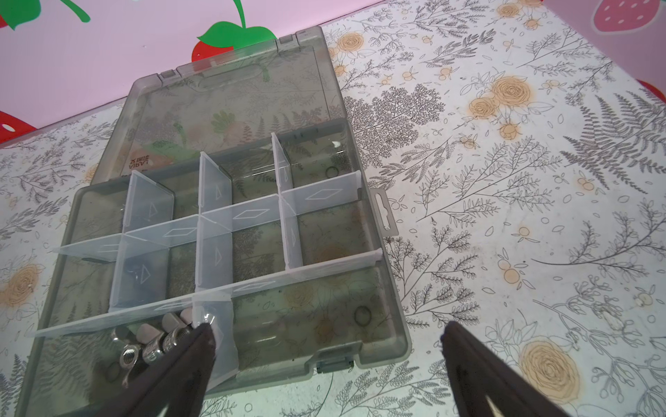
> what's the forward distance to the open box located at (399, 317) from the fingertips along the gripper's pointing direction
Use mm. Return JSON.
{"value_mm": 52}
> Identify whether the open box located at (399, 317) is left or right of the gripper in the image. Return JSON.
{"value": "right"}
